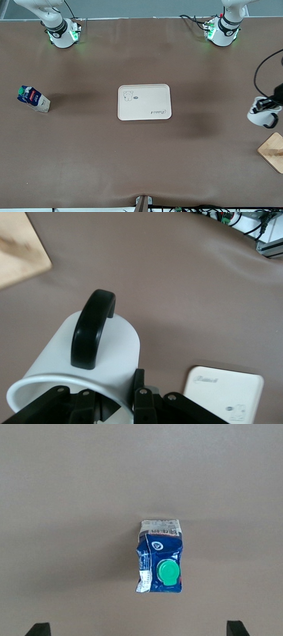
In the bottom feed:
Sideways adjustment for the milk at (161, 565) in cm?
1.7 cm to the right
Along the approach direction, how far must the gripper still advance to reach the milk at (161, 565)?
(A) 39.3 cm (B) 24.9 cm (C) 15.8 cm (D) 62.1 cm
(B) 24.9 cm
